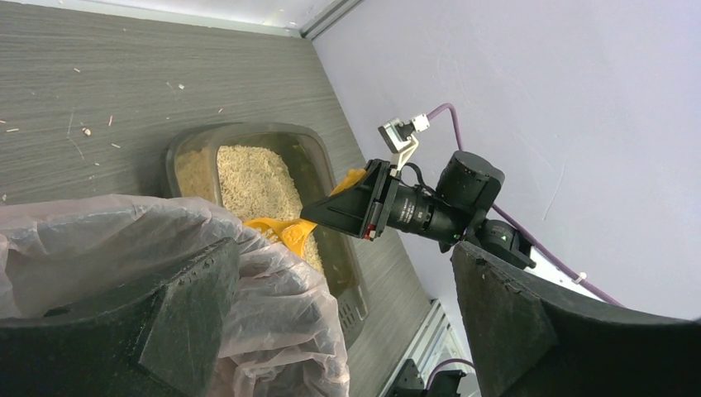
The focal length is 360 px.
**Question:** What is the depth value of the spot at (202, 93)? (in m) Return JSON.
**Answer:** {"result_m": 0.545}

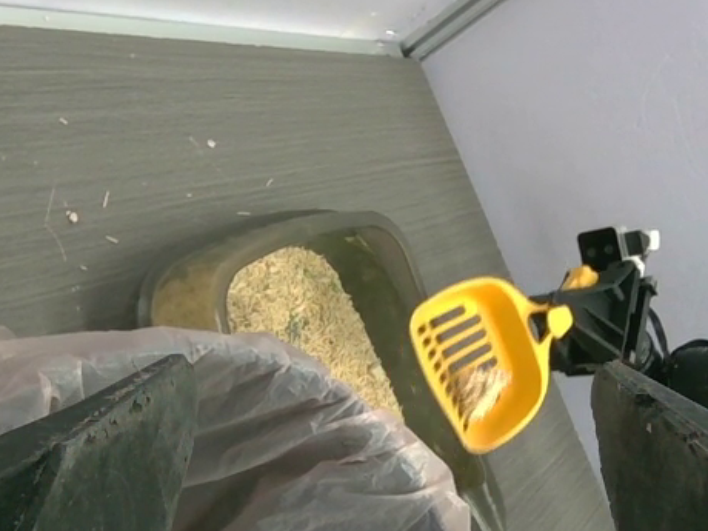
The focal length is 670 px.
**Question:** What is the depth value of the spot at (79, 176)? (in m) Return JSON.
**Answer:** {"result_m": 0.518}

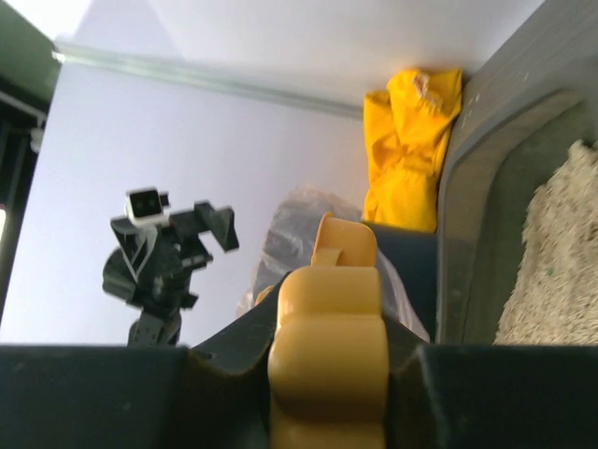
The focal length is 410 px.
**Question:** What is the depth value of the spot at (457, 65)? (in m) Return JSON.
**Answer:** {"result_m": 0.701}

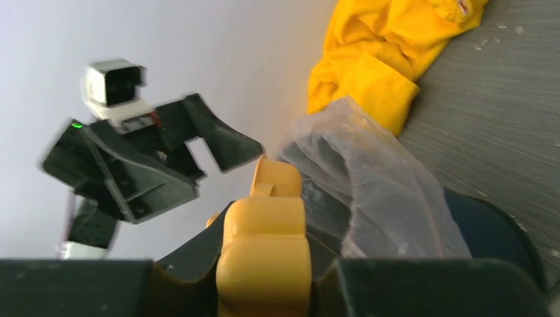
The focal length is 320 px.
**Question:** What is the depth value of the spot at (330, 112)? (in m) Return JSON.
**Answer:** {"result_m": 0.350}

